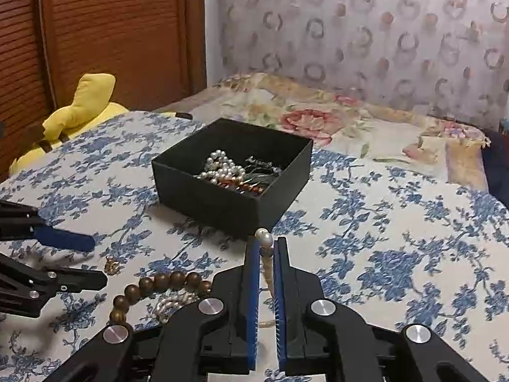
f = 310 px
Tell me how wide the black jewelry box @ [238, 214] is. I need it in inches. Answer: Approximately 6.1 inches.
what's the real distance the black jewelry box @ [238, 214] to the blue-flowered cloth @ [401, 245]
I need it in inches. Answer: Just about 6.4 inches.
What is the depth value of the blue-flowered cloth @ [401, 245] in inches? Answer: 10.9 inches, roughly.
